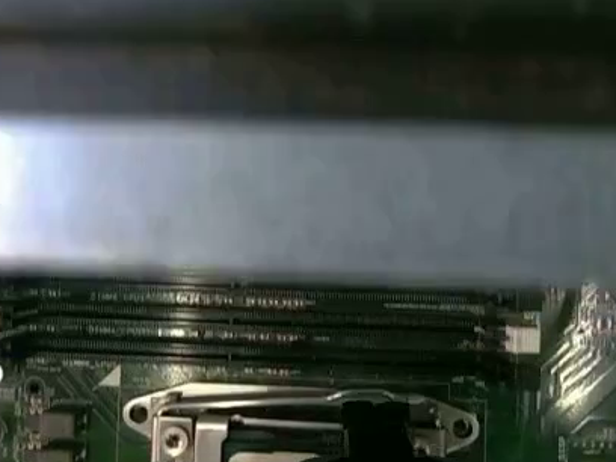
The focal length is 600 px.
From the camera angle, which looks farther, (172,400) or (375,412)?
(172,400)

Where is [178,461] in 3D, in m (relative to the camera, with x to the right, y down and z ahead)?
(-0.036, 0.065, 0.175)

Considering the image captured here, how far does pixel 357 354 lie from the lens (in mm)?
174

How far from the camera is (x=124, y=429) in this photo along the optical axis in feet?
0.591

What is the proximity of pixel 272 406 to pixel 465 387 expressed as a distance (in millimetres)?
56

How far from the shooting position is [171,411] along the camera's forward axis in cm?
17.7

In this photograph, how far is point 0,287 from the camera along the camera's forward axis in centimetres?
17.4

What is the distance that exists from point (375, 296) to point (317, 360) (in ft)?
0.082

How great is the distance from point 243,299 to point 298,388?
0.098 ft

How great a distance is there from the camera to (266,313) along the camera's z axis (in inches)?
6.92

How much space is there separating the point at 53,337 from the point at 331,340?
8.2 cm

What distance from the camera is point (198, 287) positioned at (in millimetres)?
172

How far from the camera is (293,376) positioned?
0.575 ft

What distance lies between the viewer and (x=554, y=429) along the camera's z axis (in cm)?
17.1

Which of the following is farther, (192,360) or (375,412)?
(192,360)

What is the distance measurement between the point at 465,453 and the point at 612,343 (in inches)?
2.08

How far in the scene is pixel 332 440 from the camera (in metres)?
0.171

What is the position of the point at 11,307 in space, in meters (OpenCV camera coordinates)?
(-0.083, 0.021, 0.173)

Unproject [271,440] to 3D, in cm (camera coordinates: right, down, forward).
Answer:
(-1.0, 5.9, 17.2)

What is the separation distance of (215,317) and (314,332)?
0.096 feet
